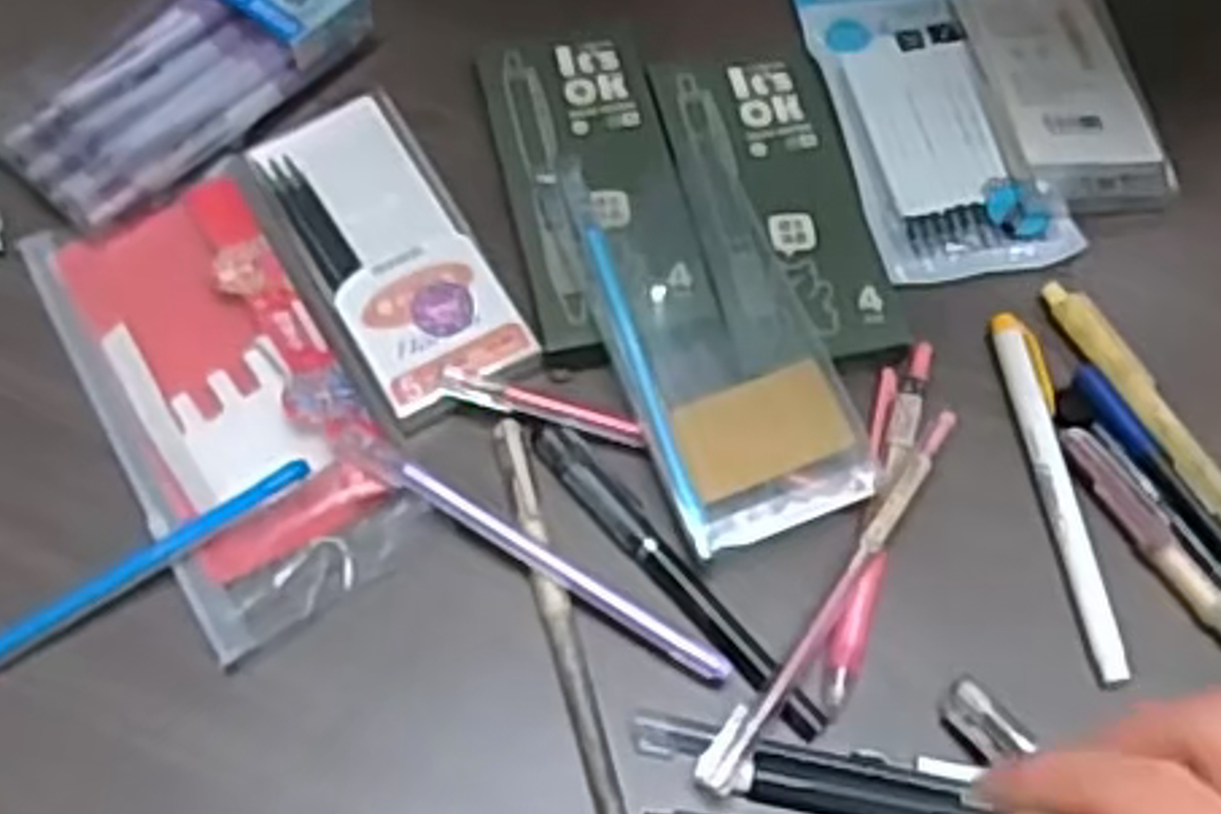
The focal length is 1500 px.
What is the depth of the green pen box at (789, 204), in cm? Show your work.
Opposite edges: (729, 62), (838, 361)
Physical size ≈ 12.3 cm
Apparent size = √((838 - 729)² + (361 - 62)²) = 318 px
Distance = focal length × physical size / apparent size = 1500 × 12.3 / 318 = 58.0 cm
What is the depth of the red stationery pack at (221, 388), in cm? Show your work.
Opposite edges: (38, 231), (261, 648)
Physical size ≈ 17.0 cm
Apparent size = √((261 - 38)² + (648 - 231)²) = 473 px
Distance = focal length × physical size / apparent size = 1500 × 17.0 / 473 = 53.9 cm
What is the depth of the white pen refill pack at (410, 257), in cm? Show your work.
Opposite edges: (270, 138), (437, 412)
Physical size ≈ 12.2 cm
Apparent size = √((437 - 270)² + (412 - 138)²) = 321 px
Distance = focal length × physical size / apparent size = 1500 × 12.2 / 321 = 57.0 cm
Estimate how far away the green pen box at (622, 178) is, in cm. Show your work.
Opposite edges: (511, 45), (595, 349)
Physical size ≈ 12.2 cm
Apparent size = √((595 - 511)² + (349 - 45)²) = 315 px
Distance = focal length × physical size / apparent size = 1500 × 12.2 / 315 = 58.1 cm
